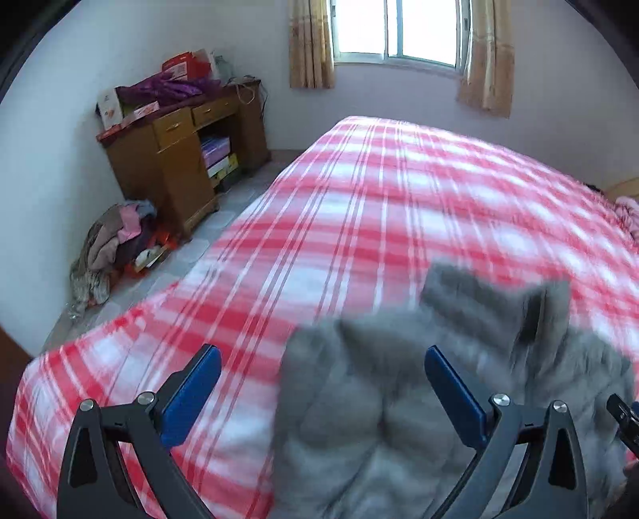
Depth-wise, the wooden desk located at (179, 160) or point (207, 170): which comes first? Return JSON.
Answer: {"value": "wooden desk located at (179, 160)"}
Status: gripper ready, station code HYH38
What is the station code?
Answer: HYH38
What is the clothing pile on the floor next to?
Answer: The wooden desk
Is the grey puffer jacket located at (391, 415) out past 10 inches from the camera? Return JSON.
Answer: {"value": false}
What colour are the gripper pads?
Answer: The gripper pads are blue.
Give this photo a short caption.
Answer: Grey jacket on a checked bed
